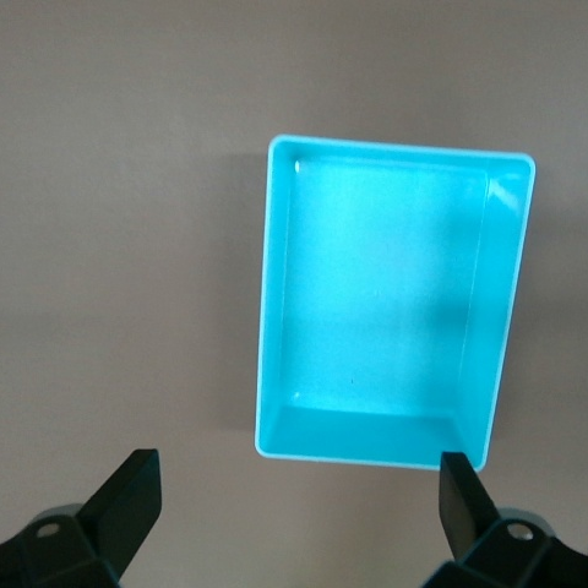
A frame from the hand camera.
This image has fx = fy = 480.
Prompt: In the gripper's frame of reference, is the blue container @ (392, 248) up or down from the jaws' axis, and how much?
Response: up by 87 millimetres

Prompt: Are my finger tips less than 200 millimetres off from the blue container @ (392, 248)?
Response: nope

